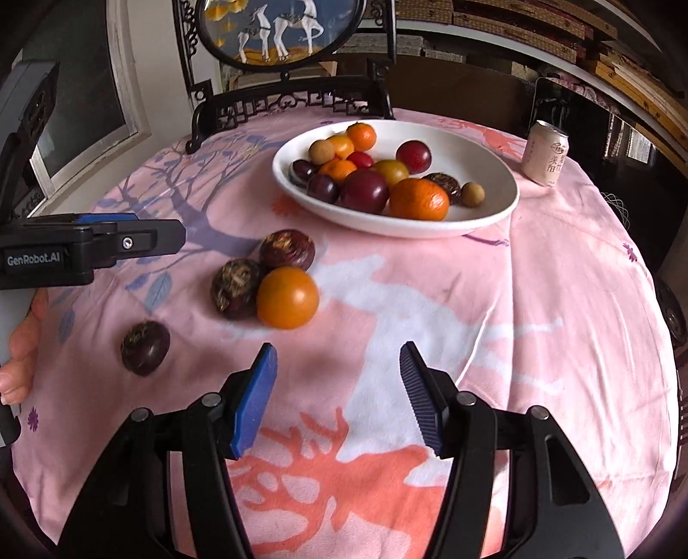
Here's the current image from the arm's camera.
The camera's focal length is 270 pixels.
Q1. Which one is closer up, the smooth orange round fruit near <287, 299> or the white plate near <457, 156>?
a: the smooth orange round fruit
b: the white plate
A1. a

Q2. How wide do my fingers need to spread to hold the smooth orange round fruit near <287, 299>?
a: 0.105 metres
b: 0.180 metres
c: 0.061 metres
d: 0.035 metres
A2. d

